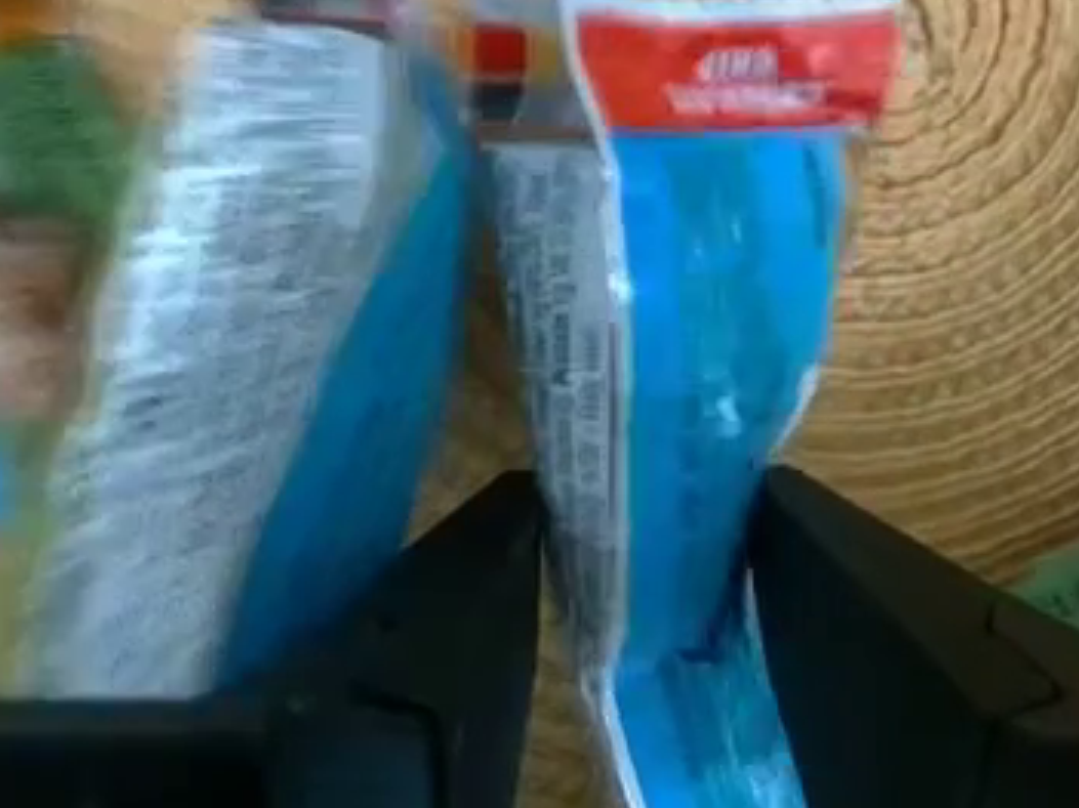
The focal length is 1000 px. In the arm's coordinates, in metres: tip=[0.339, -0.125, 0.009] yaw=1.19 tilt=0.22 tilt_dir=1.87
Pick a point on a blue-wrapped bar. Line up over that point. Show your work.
Blue-wrapped bar: at (668, 367)
Where the gripper would land: (656, 517)
Gap right in the image ≈ -0.002 m
Gap up in the image ≈ 0.021 m
Image right, in the arm's axes = (cos(yaw), sin(yaw)) = (cos(1.19), sin(1.19)) = (0.372, 0.928)
Image up, in the arm's axes = (-sin(yaw), cos(yaw)) = (-0.928, 0.372)
Move = gap right × image right + gap up × image up = -0.002 × (0.372, 0.928) + 0.021 × (-0.928, 0.372) = (-0.020, 0.006) m
New position = tip + move = (0.339, -0.125) + (-0.020, 0.006) = (0.319, -0.119) m
Length of the move = √((-0.020)² + 0.006²) = 0.021 m
Lined up already (within 0.02 m)? 0.021 ≥ 0.02, so no
